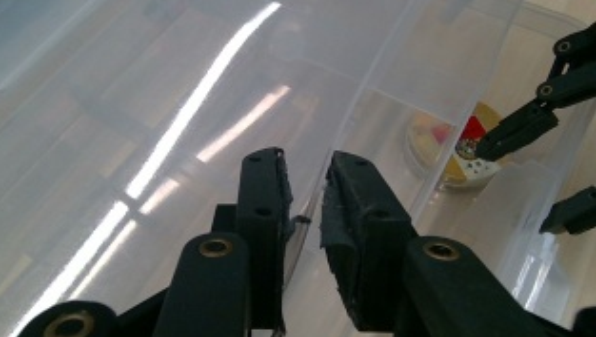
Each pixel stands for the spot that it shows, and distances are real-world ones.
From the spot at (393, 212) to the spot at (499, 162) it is 24.8 cm.
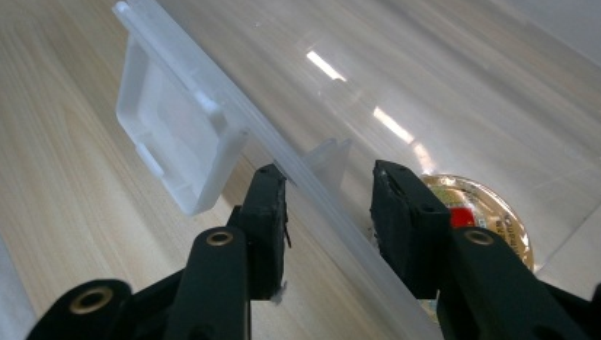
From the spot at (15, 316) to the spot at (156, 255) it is 7.7 cm.
